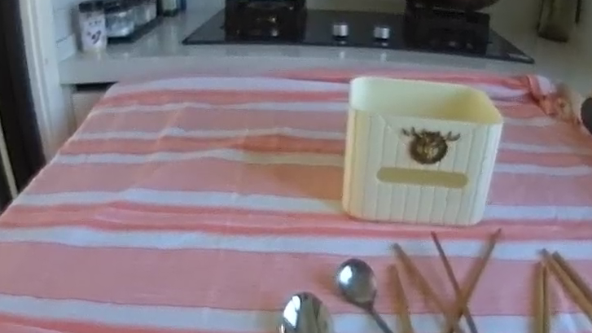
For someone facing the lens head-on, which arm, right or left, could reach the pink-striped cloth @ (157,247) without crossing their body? right
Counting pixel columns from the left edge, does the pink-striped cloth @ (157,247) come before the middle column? yes
